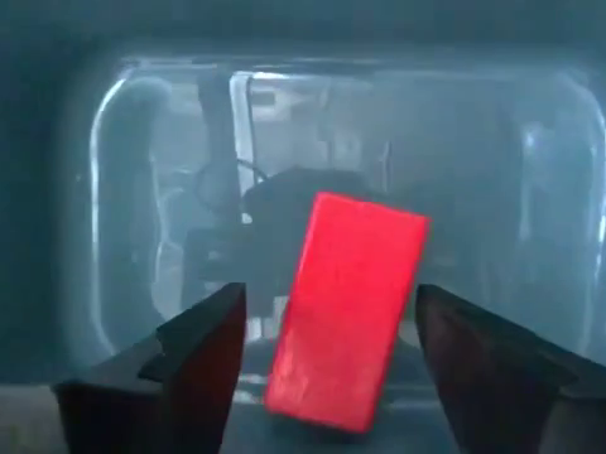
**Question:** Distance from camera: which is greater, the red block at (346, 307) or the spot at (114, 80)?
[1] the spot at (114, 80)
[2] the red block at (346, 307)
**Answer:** [1]

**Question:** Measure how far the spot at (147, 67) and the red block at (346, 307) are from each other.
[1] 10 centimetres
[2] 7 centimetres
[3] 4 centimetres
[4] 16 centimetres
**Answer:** [1]

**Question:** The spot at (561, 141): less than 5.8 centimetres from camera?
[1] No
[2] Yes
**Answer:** [1]

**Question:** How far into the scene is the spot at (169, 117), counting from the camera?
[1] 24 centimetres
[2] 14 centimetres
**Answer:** [2]

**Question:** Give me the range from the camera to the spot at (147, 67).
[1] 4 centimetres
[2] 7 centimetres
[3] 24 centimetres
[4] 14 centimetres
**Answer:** [4]

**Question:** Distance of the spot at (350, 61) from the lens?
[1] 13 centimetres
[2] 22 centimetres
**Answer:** [1]

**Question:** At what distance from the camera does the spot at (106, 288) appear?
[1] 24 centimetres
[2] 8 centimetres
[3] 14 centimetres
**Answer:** [3]

